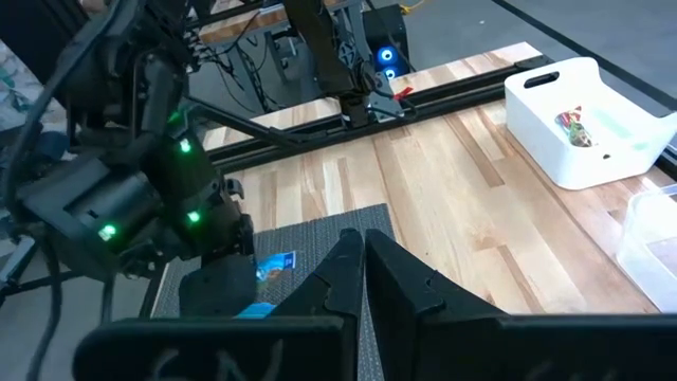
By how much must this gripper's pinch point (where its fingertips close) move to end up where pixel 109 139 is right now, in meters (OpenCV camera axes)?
(-0.169, -0.053, 0.130)

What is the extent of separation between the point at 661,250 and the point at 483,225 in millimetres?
183

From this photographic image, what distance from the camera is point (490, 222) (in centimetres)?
45.9

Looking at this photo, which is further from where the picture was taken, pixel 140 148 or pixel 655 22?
pixel 655 22

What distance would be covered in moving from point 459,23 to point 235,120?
9.405 feet

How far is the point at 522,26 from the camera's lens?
101.06 inches

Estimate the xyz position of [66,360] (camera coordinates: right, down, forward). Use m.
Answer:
(-1.165, 0.741, 1.472)

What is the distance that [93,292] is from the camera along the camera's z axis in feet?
5.658

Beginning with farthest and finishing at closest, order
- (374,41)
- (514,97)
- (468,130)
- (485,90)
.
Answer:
(374,41)
(485,90)
(468,130)
(514,97)

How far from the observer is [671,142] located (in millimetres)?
461

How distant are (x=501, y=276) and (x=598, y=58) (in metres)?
2.320

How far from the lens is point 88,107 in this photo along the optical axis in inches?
9.61

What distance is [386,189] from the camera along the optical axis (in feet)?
1.797

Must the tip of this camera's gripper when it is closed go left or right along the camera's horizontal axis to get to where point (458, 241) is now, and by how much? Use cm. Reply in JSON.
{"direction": "right", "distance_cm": 14.9}

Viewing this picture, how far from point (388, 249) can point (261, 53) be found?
9.368 feet

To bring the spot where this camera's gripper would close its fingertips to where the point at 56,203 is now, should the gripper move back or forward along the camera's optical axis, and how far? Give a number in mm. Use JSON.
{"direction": "forward", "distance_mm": 101}

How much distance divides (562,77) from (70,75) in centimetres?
63.2

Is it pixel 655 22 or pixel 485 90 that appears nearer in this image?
pixel 485 90

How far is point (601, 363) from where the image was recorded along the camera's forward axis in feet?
0.118

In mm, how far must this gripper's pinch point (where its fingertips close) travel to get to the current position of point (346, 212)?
426

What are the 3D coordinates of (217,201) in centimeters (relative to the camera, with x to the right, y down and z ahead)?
(-10.7, 1.2, 31.0)

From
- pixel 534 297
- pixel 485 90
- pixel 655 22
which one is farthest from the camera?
pixel 655 22

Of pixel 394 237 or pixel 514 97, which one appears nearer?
pixel 394 237

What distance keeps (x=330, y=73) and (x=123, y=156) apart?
1.266 ft

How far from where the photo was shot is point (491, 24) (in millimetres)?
2720

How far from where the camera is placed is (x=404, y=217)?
1.642 ft

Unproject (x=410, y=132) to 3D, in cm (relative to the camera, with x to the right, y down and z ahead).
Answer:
(13.7, -10.3, 63.6)
